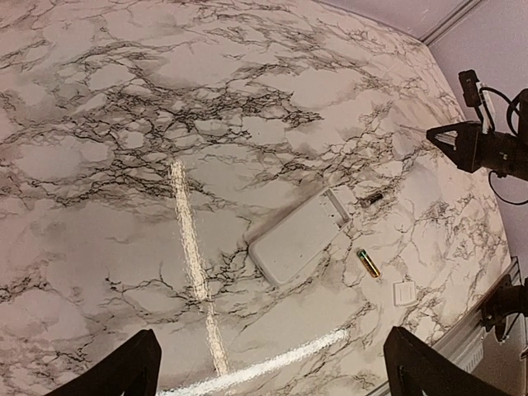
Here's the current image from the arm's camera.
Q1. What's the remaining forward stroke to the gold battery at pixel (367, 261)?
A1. about 8.4 in

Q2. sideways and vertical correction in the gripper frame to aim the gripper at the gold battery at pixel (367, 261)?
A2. 4.8 in right and 4.6 in down

